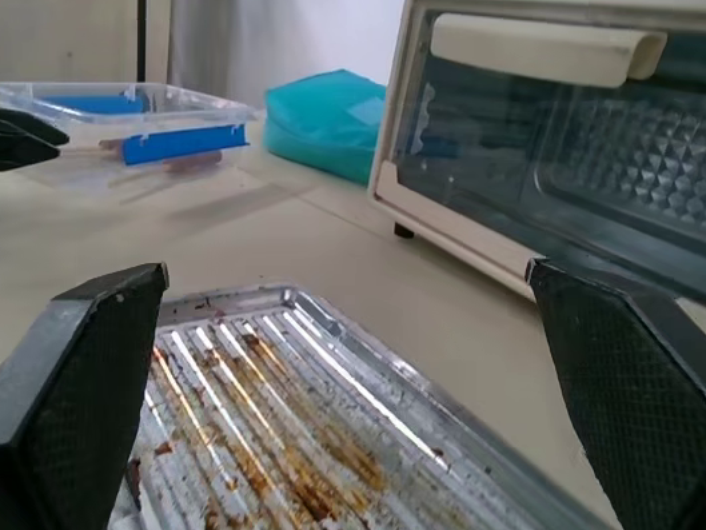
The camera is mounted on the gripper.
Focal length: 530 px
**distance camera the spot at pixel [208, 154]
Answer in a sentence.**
The z-distance from the camera to the spot at pixel [208, 154] is 18.5 inches.

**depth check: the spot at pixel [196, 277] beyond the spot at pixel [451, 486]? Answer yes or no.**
Yes

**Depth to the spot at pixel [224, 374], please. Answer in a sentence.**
From the viewpoint of this photo, the spot at pixel [224, 374] is 9.2 inches away.

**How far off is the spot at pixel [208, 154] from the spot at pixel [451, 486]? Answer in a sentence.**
The estimated distance from the spot at pixel [208, 154] to the spot at pixel [451, 486] is 14.5 inches.

